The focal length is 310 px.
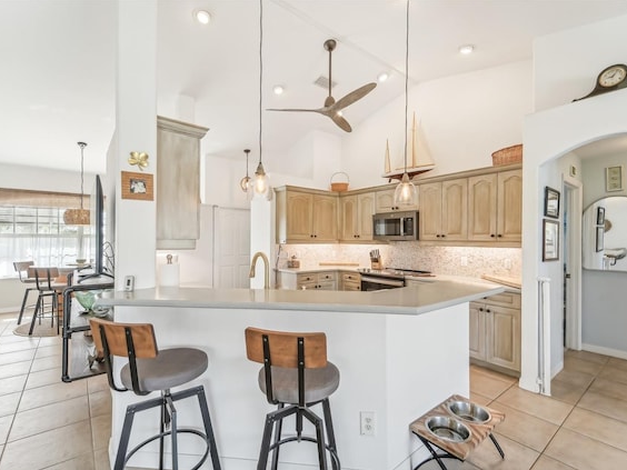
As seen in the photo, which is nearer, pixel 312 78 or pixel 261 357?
pixel 261 357

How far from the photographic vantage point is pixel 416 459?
196 cm

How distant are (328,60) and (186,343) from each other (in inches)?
149

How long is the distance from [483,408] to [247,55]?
13.5ft

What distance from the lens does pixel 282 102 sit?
472 centimetres

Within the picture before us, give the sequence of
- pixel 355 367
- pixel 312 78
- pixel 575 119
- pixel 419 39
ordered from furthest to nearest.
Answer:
pixel 312 78
pixel 419 39
pixel 575 119
pixel 355 367

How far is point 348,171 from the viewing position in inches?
235

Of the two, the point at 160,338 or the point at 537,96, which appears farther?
the point at 537,96

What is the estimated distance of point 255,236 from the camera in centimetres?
532

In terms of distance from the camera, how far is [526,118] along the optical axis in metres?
3.06

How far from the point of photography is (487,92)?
4.16 metres

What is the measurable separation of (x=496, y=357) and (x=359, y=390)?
2322 mm

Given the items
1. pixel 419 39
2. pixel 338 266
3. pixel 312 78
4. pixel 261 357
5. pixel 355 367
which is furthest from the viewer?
pixel 338 266

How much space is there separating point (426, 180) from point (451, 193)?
0.41m

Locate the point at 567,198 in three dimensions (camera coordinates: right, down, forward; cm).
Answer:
(332, -48, 402)

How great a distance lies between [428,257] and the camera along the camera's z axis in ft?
15.2

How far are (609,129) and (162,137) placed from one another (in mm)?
3589

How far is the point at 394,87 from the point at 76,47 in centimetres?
411

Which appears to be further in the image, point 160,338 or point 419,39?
point 419,39

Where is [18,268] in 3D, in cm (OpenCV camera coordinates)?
(-534, 60, 560)

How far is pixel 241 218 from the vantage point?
619cm

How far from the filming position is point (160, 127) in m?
2.24

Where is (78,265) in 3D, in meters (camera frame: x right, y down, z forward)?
(-4.33, 0.55, 5.69)
